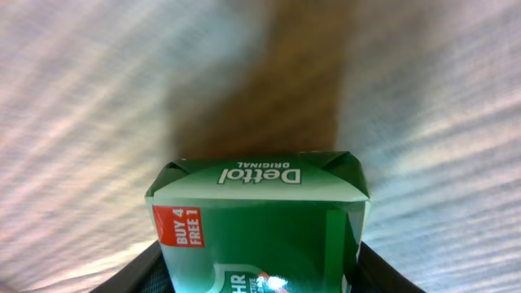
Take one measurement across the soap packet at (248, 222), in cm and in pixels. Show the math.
Physical size ≈ 5.0 cm
Edge pixels: (155, 222), (364, 222)
Size in pixels = 364 − 155 = 209 px
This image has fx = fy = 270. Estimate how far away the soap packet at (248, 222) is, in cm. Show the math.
Depth = focal length × physical size ÷ size in pixels = 270 × 5.0 ÷ 209 = 6.5 cm
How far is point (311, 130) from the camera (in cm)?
8.2
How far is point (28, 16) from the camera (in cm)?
7.3
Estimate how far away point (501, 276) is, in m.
0.104
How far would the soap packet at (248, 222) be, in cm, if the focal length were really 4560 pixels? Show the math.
Depth = focal length × physical size ÷ size in pixels = 4560 × 5.0 ÷ 209 = 109.1 cm
